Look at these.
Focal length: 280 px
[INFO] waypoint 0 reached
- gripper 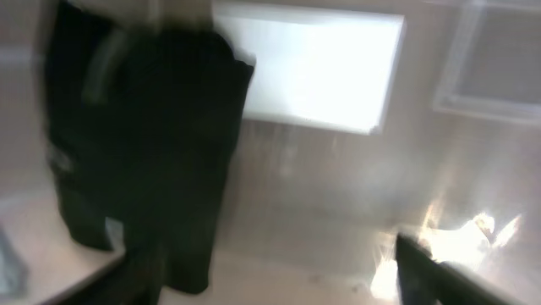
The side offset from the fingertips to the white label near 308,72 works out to 0.027 m right.
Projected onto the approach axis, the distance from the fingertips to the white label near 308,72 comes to 0.117 m.
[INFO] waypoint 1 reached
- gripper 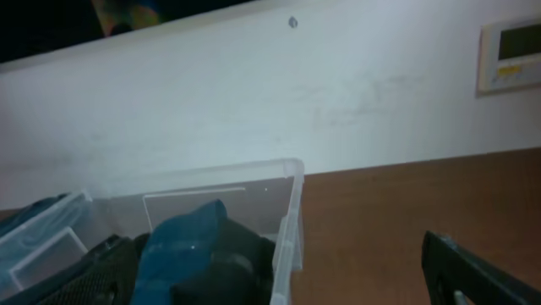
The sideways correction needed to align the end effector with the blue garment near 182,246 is 0.115 m left.
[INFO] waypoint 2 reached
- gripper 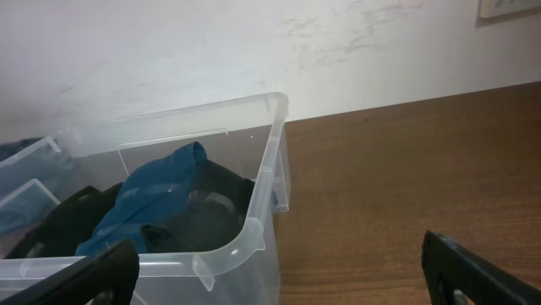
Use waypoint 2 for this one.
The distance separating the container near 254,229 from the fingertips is 0.071 m.
